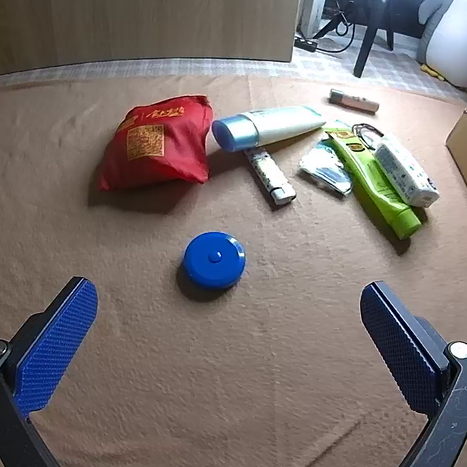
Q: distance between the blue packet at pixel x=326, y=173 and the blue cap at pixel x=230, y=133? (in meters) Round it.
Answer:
roughly 0.11 meters
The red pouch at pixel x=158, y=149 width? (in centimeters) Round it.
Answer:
roughly 10 centimeters
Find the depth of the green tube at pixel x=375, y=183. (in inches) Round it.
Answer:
roughly 12 inches
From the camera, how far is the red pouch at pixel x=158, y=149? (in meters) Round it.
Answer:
roughly 0.28 meters
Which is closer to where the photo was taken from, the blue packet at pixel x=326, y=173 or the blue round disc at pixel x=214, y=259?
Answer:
the blue round disc
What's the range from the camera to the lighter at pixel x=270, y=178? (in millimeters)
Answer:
roughly 313 millimeters
